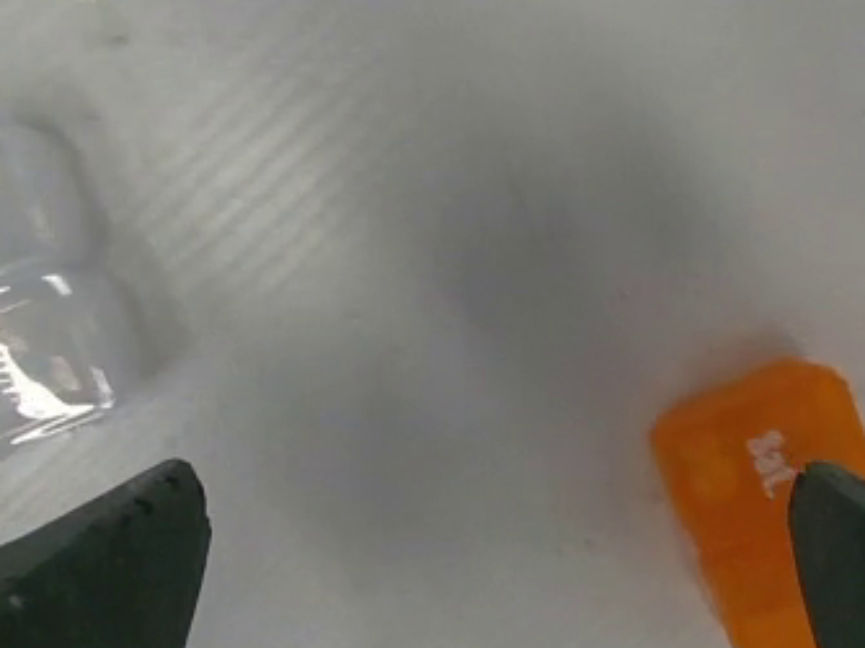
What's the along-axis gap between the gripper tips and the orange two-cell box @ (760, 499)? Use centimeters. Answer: 2.4 cm
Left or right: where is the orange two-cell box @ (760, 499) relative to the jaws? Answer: right
